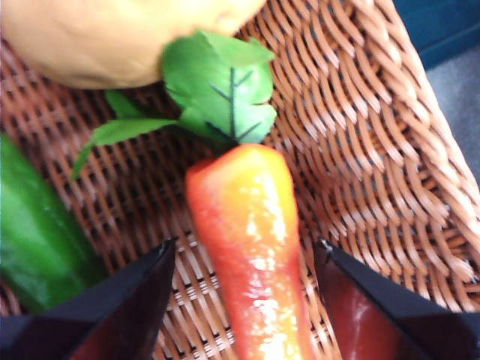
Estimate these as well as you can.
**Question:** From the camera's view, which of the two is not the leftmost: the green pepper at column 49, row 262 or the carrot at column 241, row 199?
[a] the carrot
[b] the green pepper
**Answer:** a

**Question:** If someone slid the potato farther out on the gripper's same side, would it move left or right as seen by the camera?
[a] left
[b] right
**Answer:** a

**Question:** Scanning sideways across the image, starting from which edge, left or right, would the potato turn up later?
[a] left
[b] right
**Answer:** b

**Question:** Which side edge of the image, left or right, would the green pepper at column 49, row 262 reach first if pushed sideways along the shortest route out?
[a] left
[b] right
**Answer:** a

